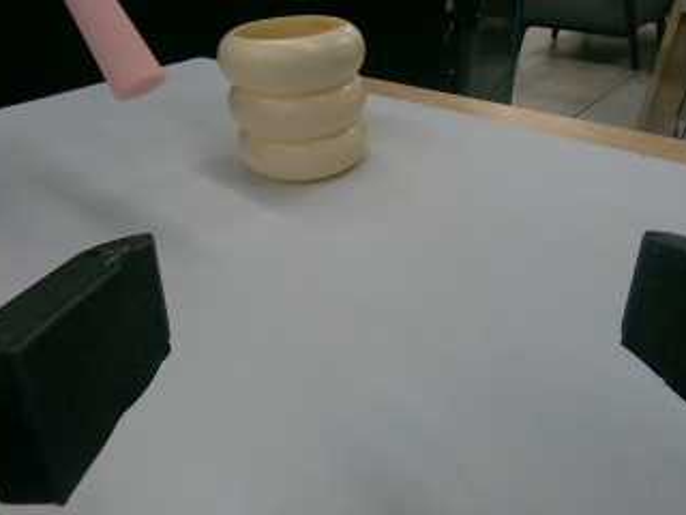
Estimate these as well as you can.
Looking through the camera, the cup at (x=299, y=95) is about 31.2 centimeters away.
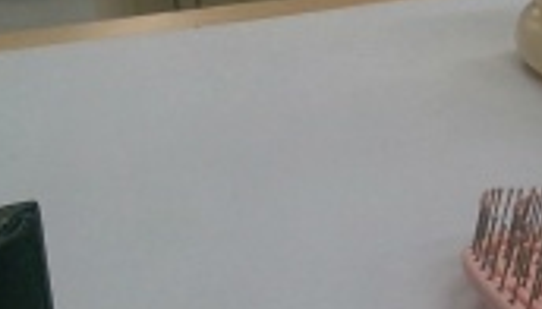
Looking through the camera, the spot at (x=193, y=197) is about 26.9 centimeters away.
